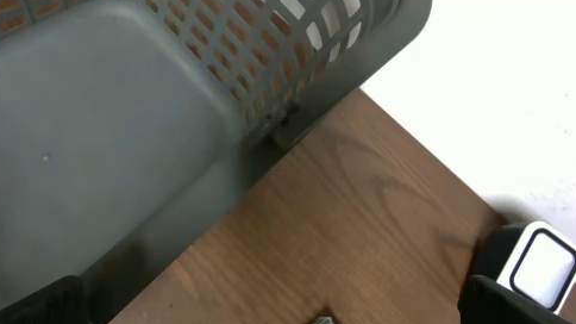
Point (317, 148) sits fifty centimetres from the camera.
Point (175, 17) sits thirty-nine centimetres from the camera.
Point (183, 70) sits forty-two centimetres from the camera.
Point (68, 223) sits thirty-three centimetres from the camera.
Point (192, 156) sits forty centimetres from the camera.
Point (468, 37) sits forty-two centimetres from the camera.
